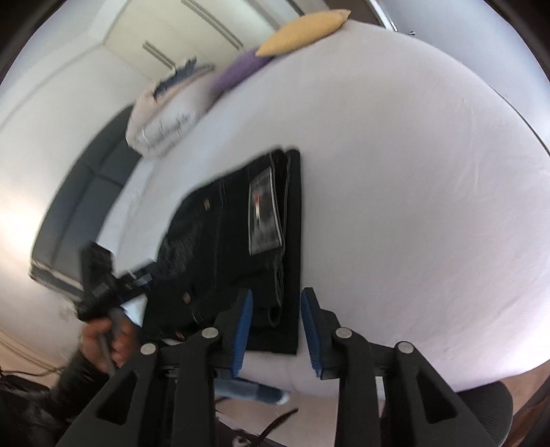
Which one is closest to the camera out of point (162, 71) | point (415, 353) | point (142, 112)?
point (415, 353)

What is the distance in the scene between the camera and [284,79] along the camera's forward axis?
1.823 ft

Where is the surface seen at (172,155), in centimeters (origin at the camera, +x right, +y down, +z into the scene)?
(-61.4, -47.3, 107.1)

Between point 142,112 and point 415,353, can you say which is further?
point 142,112

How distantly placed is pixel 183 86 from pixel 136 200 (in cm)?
85.0

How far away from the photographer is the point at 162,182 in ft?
2.858

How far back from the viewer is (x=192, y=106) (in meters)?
1.038

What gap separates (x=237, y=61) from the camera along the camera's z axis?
929mm

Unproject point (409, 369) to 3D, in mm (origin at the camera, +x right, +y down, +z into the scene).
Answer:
(47, 47, 53)

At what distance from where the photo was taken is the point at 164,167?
105.5 cm

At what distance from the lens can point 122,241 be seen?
1.031 meters

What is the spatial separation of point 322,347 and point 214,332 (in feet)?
0.136

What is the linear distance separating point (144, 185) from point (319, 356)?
5.346 feet

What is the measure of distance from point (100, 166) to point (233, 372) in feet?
7.057

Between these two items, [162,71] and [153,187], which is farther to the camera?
[162,71]

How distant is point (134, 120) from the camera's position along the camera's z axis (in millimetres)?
1041

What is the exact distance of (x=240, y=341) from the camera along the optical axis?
3.02 inches
